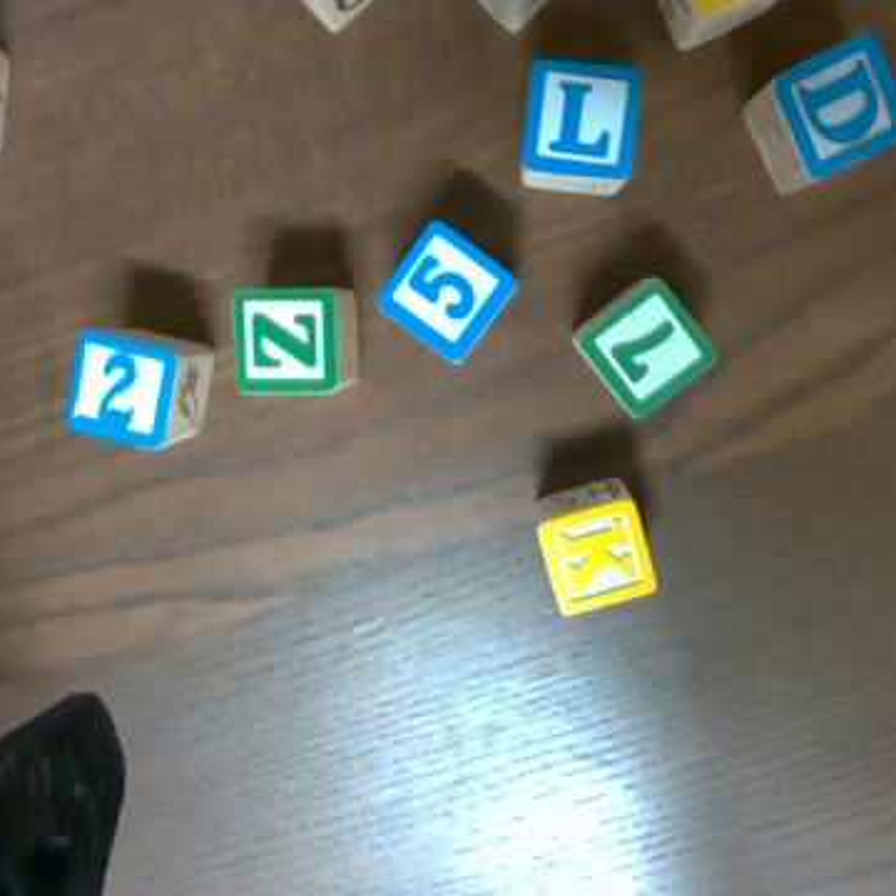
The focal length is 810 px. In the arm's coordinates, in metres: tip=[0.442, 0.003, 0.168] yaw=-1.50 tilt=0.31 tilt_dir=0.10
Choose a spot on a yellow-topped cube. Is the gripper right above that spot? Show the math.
Yellow-topped cube: pixel (593, 533)
Going straight down, the gripper lands at: (511, 487)
Offset right in the picture ≈ 0.025 m
Offset up in the picture ≈ -0.008 m
Picture right, in the arm's axes = (cos(yaw), sin(yaw)) = (cos(-1.50), sin(-1.50)) = (0.071, -0.997)
Picture up, in the arm's axes = (-sin(yaw), cos(yaw)) = (0.997, 0.071)
Move = offset right × picture right + offset up × picture up = 0.025 × (0.071, -0.997) + (-0.008) × (0.997, 0.071) = (-0.006, -0.025) m
Goal = tip + move = (0.442, 0.003) + (-0.006, -0.025) = (0.436, -0.022) m
Length of the move = √((-0.006)² + (-0.025)²) = 0.026 m
Lined up (within 0.02 m)? 0.026 ≥ 0.02, so no
